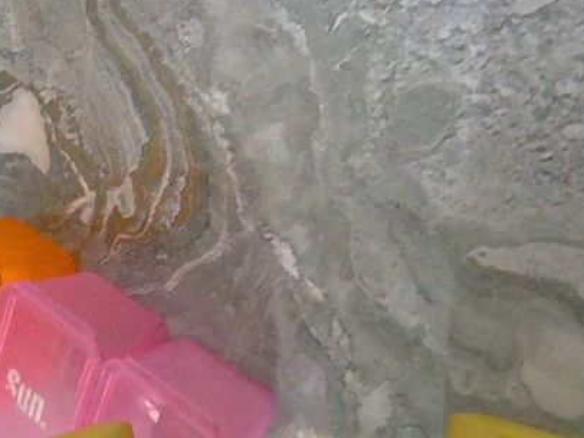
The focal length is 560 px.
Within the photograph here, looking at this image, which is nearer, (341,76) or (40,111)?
(341,76)

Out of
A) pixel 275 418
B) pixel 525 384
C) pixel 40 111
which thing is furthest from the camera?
pixel 40 111

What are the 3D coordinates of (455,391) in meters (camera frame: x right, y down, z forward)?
(0.028, 0.029, 0.094)

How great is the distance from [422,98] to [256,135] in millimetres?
32

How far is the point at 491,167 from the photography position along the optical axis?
3.54 inches

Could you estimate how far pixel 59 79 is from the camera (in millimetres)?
130

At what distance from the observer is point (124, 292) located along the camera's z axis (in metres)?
0.125

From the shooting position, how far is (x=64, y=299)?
4.28 inches

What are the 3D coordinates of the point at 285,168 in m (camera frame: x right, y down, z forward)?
(-0.001, -0.009, 0.106)

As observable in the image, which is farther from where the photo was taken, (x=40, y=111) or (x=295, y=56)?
(x=40, y=111)

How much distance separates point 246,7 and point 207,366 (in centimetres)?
7.0

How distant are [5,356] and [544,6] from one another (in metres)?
0.114

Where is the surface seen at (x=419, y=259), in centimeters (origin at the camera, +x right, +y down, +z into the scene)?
(2.2, 0.7, 9.6)

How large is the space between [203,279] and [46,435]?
42 millimetres

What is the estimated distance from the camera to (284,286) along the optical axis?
10.7 cm

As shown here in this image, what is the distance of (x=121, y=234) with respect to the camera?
0.125 metres

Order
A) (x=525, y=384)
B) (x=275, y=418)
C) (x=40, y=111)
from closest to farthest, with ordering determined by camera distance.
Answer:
(x=525, y=384), (x=275, y=418), (x=40, y=111)

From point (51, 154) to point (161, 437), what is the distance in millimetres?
74

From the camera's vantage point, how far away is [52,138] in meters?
0.132

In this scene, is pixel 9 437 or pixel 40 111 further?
pixel 40 111

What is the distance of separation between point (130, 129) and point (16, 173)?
3.8 centimetres

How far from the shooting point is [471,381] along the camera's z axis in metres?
0.093

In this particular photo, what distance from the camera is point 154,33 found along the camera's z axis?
0.117 meters
